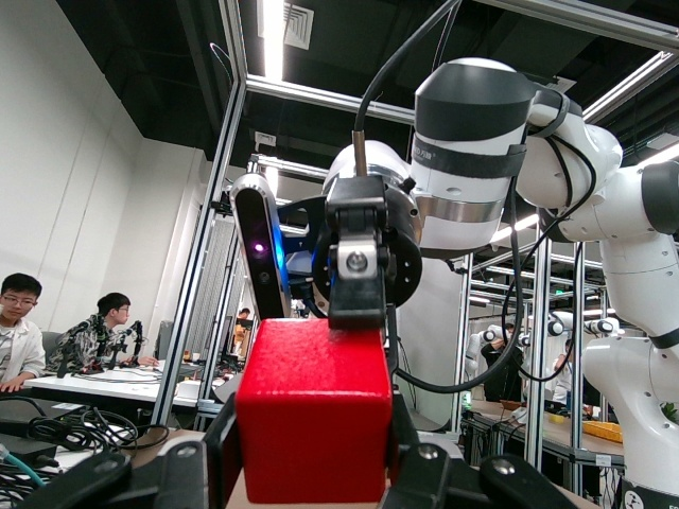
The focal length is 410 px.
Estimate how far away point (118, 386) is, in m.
1.818
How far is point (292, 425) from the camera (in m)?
0.123
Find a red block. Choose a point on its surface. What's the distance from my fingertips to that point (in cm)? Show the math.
Where the fingertips would meet: at (317, 414), depth ≈ 16.4 cm
Red block: at (314, 392), depth ≈ 12.2 cm
Forward = object depth − fingertip depth = 12.2 − 16.4 = -4.2 cm
Right of the fingertips ≈ 0.2 cm
Down from the fingertips ≈ -2.2 cm
Total distance = √(forward² + right² + down²) = √((-4.2)² + 0.2² + (-2.2)²) = 4.7 cm
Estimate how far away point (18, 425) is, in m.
0.839
